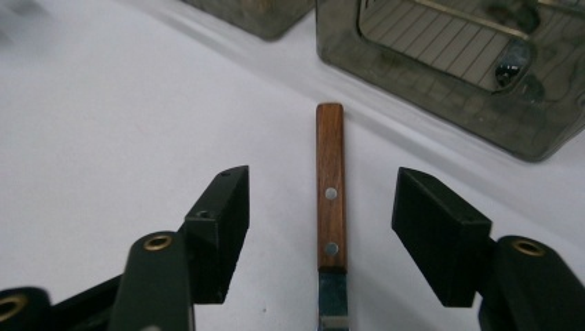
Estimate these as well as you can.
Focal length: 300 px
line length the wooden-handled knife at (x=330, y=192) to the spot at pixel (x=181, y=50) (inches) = 6.8
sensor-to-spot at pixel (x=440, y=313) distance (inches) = 5.0
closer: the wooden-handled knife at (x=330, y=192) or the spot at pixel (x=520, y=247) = spot at pixel (x=520, y=247)
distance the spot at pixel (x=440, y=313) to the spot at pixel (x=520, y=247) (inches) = 3.0
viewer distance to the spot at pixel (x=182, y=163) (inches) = 7.1
